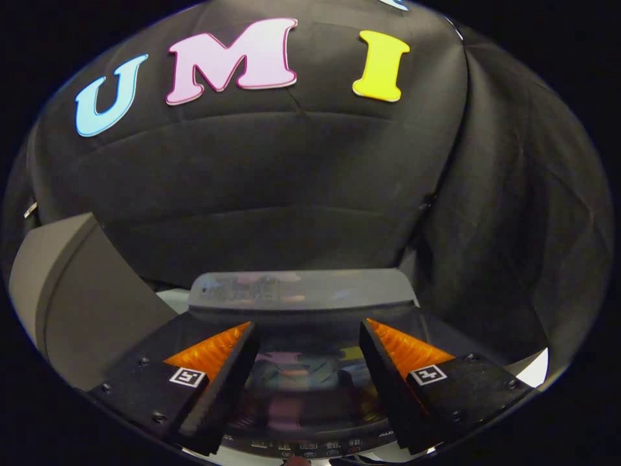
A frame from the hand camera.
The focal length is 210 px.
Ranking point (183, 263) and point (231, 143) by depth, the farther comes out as point (183, 263).
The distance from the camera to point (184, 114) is 12.9 inches.
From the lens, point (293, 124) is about 15.9 inches away.
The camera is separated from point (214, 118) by 14.1 inches.
